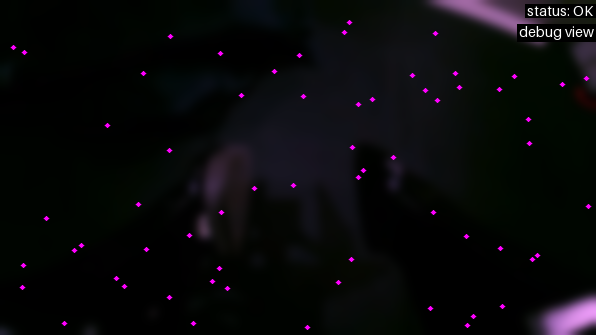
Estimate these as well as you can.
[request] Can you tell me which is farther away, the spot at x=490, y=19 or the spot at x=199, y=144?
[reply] The spot at x=490, y=19.
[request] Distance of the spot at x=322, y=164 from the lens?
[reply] 10.7 inches.
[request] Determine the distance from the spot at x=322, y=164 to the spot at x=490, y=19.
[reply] 17.1 inches.
